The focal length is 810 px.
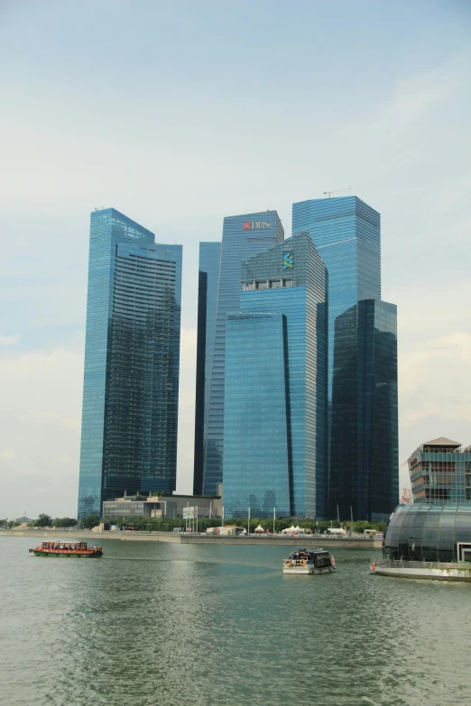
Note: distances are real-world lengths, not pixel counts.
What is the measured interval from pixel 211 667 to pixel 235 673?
299cm

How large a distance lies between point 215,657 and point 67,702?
17.9 metres

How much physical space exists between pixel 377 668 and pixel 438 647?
1143 centimetres

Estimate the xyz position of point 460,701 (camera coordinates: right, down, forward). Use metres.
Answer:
(16.27, 25.17, 58.81)

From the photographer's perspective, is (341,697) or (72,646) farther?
(72,646)

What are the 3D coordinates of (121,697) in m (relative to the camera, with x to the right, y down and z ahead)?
(-8.41, 25.40, 59.97)

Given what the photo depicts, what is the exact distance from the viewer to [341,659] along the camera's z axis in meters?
72.6

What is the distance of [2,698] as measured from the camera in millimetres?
59438

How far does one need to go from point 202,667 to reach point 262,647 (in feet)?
32.2

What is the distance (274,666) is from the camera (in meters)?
69.2

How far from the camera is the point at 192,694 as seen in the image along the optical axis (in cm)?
6078

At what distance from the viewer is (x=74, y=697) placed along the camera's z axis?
5994 cm

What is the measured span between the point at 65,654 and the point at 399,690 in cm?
3098

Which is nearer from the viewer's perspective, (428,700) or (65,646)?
(428,700)

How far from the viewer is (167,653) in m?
74.8

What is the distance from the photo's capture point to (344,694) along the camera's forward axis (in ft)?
200

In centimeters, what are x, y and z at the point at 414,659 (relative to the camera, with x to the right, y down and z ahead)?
(1603, 2745, 7281)

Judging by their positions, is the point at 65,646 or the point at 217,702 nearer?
the point at 217,702

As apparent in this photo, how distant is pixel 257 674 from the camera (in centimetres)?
6644

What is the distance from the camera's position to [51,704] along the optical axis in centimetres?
5809

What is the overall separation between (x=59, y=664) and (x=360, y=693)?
2637 centimetres
